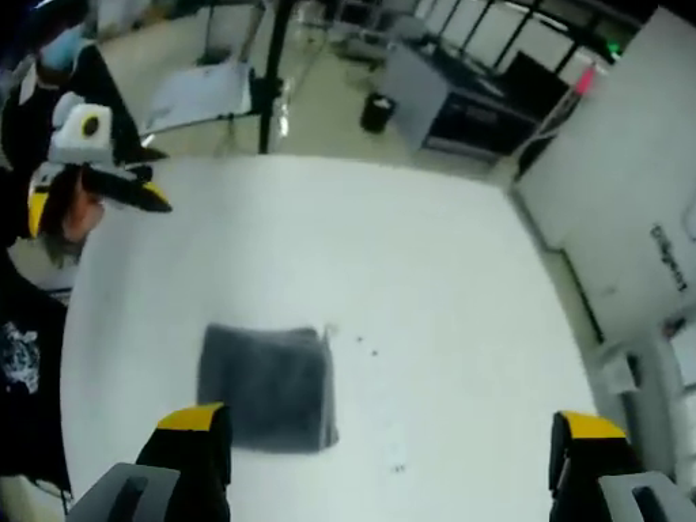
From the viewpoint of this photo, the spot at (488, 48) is 313.2 cm away.
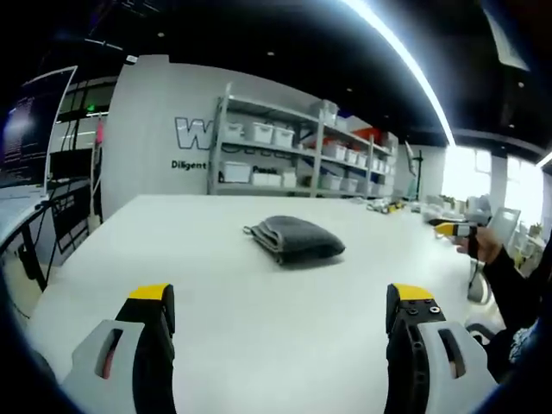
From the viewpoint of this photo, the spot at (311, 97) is 321.2 cm away.
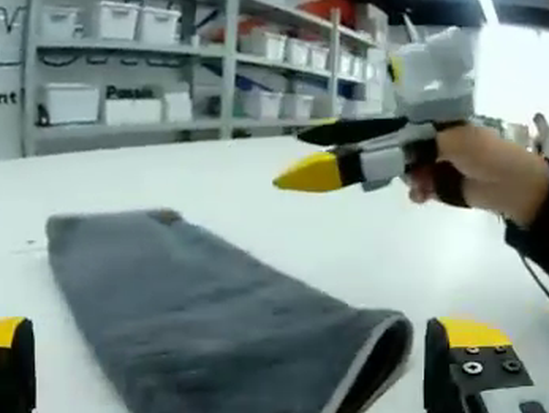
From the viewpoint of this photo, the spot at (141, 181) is 66.4 cm away.
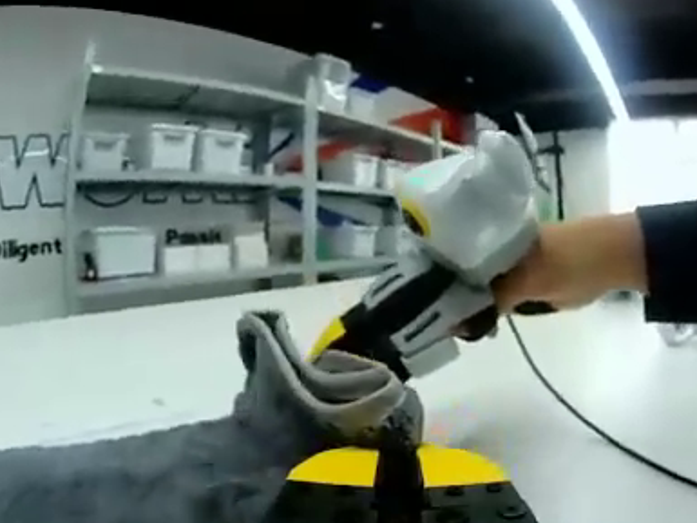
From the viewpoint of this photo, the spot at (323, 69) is 264.6 cm away.
